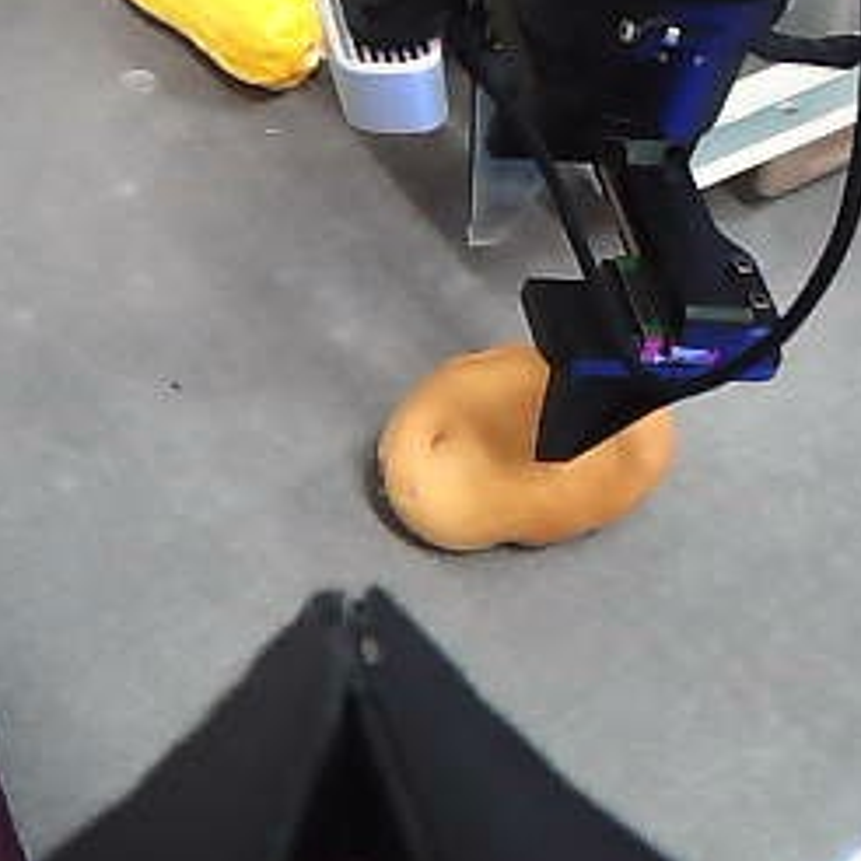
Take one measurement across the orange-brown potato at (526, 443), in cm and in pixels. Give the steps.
True size ≈ 6.3 cm
Edges: (526, 348), (526, 544)
Size in pixels = 544 − 348 = 196 px
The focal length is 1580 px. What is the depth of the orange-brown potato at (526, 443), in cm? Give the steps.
Depth = focal length × true size ÷ size in pixels = 1580 × 6.3 ÷ 196 = 50.8 cm
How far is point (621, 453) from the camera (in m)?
0.493
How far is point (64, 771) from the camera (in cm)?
45.9
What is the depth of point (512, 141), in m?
0.433
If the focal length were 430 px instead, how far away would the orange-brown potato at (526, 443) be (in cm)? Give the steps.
Depth = focal length × true size ÷ size in pixels = 430 × 6.3 ÷ 196 = 13.8 cm
